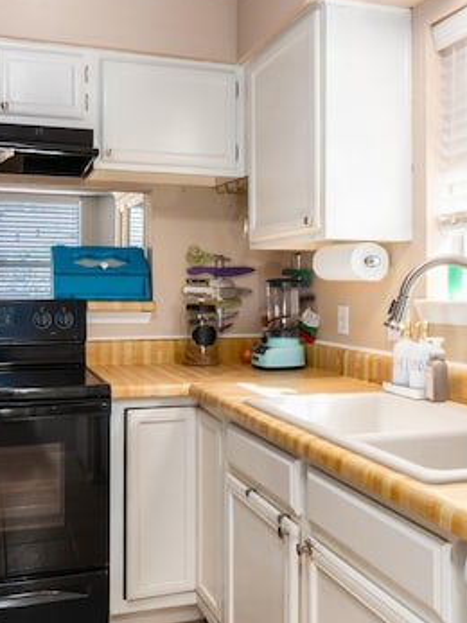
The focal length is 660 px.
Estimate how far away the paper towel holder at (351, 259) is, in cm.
214.3
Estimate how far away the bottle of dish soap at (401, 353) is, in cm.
197.8
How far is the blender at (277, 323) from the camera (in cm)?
267.3
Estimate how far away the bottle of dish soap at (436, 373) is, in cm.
184.8
